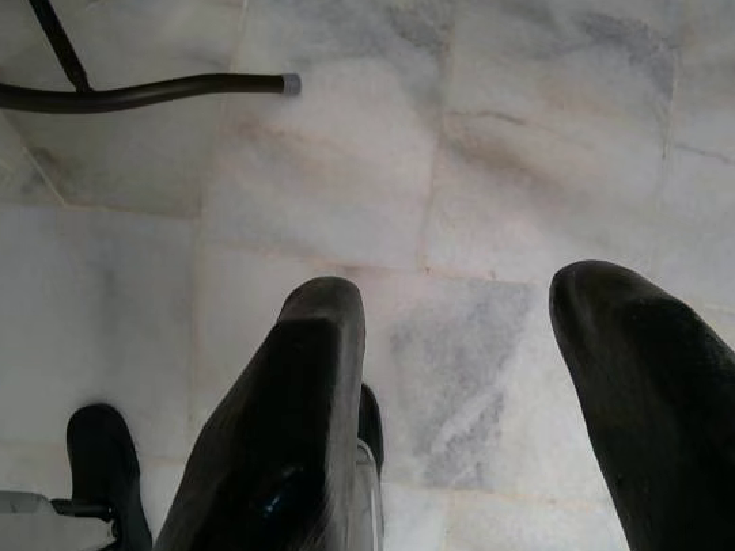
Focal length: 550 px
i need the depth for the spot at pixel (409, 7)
Approx. 27.6 inches.
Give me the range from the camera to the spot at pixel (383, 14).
Approx. 27.7 inches.
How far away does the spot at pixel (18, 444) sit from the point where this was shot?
Approx. 26.2 inches.
